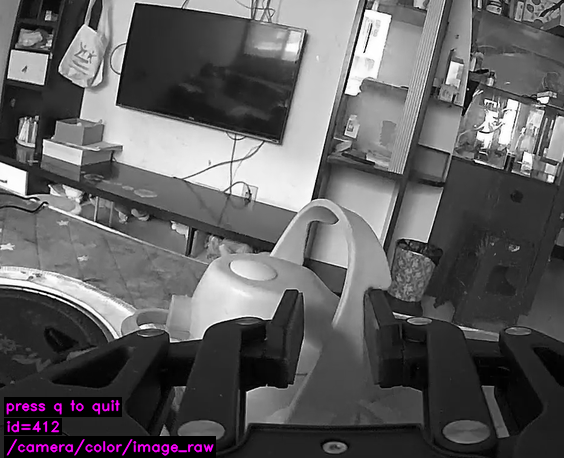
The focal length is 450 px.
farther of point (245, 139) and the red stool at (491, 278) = Point (245, 139)
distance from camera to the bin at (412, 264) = 7 ft
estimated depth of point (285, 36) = 7 ft
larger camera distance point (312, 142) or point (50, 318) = Point (312, 142)
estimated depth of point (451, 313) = 7 ft
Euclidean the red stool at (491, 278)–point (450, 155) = 2 ft
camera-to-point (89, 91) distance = 8 ft
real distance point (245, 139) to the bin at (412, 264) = 4 ft
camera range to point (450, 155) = 7 ft
